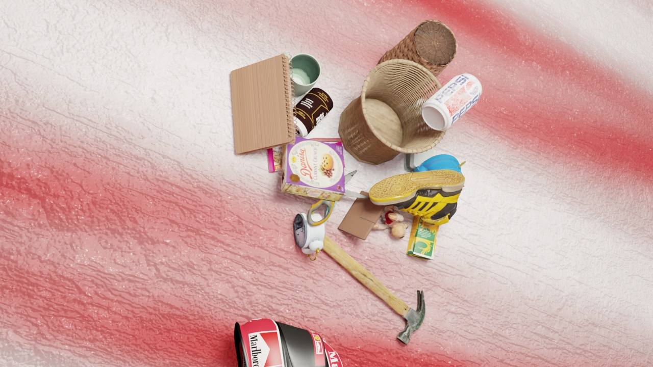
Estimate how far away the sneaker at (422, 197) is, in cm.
114.7
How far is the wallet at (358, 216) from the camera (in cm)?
116.4
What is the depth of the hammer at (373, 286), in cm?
115.7
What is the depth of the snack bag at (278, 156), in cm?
117.3
